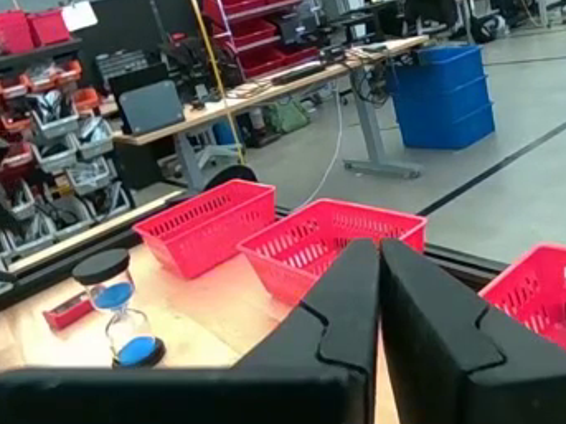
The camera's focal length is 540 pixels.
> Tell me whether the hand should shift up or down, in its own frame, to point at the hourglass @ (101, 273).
down
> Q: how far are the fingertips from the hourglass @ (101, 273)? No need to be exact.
around 15 in
